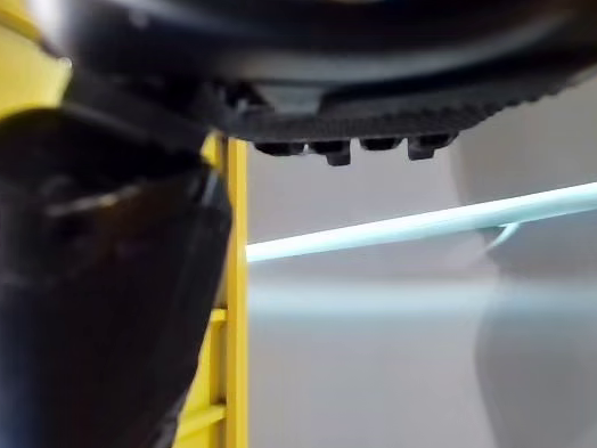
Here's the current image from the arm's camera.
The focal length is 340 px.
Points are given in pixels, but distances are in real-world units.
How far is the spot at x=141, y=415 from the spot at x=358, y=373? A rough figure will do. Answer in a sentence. The spot at x=141, y=415 and the spot at x=358, y=373 sit about 0.87 m from each other.
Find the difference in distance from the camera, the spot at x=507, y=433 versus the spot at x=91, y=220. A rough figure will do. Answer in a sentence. The extra depth of the spot at x=507, y=433 over the spot at x=91, y=220 is 0.69 m.
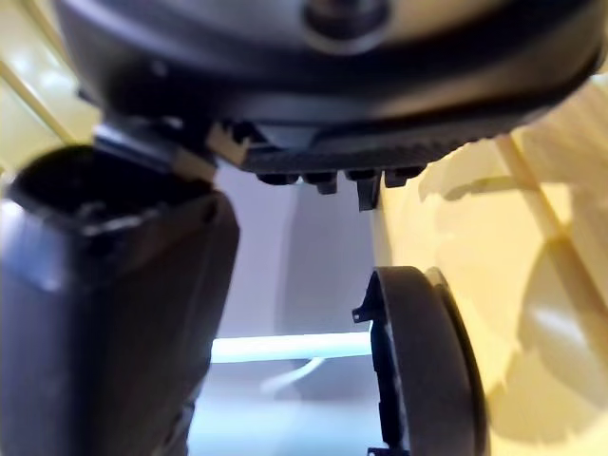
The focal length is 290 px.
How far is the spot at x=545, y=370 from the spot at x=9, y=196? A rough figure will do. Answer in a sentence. The spot at x=545, y=370 and the spot at x=9, y=196 sit about 0.16 m from each other.
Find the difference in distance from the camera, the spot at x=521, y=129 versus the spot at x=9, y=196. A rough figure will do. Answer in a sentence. The extra depth of the spot at x=521, y=129 over the spot at x=9, y=196 is 0.09 m.
